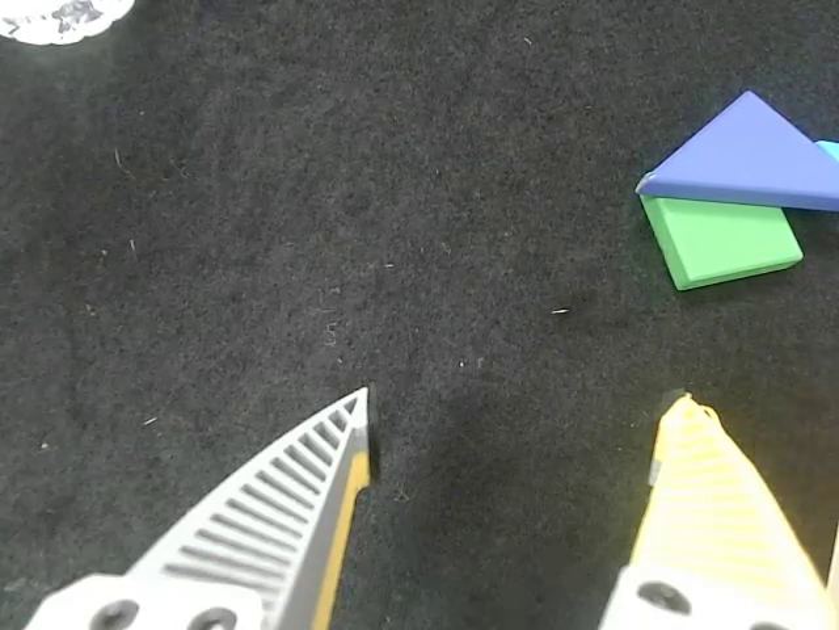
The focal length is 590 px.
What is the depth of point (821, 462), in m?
0.158
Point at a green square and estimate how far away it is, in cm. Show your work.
Pixel: (724, 239)
Edges: (658, 244), (786, 216)
Size in the image = sqrt((786 - 658)^2 + (244 - 216)^2) = 131 px
Actual size: about 3.6 cm
Depth = focal length * actual size / size in the image = 590 * 3.6 / 131 = 16.2 cm
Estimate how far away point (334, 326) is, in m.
0.165
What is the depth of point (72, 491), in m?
0.152
